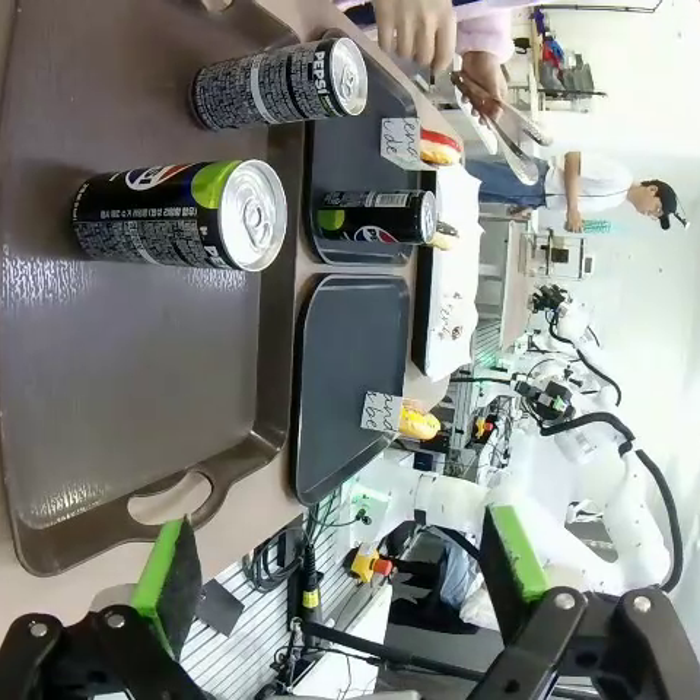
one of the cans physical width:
4.8 cm
